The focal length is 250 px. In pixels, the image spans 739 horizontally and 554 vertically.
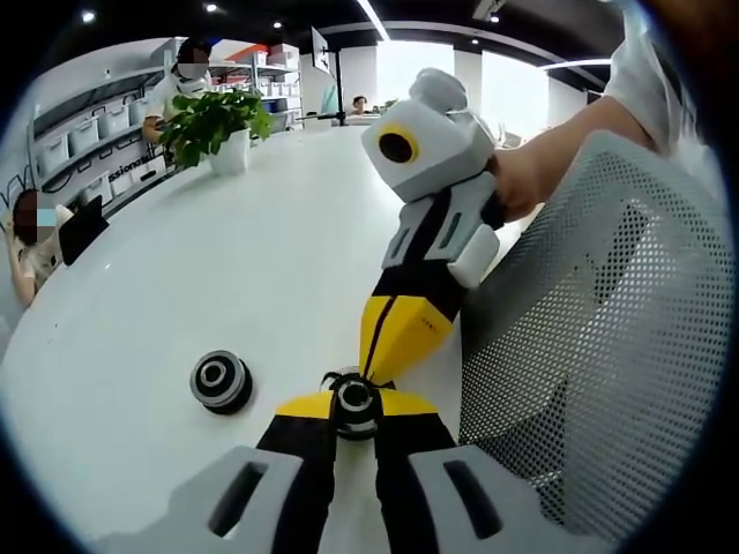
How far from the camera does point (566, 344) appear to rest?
0.107 metres

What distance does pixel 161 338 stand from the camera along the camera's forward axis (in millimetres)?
165

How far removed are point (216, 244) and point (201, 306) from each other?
0.403ft

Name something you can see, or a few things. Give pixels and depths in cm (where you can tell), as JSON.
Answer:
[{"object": "rubber ring", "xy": [342, 379]}, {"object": "held wheel", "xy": [355, 398], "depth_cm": 12.4}]

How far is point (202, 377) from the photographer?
0.397 feet

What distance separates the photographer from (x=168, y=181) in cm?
74.9

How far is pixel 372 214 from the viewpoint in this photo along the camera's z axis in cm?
32.7

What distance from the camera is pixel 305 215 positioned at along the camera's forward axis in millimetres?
331

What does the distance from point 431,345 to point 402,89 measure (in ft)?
17.656

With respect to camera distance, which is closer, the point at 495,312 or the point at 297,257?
the point at 495,312

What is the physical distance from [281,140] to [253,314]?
4.013 ft

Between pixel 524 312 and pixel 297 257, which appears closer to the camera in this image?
pixel 524 312

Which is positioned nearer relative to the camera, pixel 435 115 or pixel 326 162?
pixel 435 115

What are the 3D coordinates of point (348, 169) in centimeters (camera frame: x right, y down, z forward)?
(-4.1, -25.4, 51.2)

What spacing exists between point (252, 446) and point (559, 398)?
185 millimetres

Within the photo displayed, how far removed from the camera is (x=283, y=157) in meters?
0.678

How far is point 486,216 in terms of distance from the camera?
11.8cm

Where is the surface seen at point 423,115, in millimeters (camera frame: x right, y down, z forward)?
(33, -94, 113)
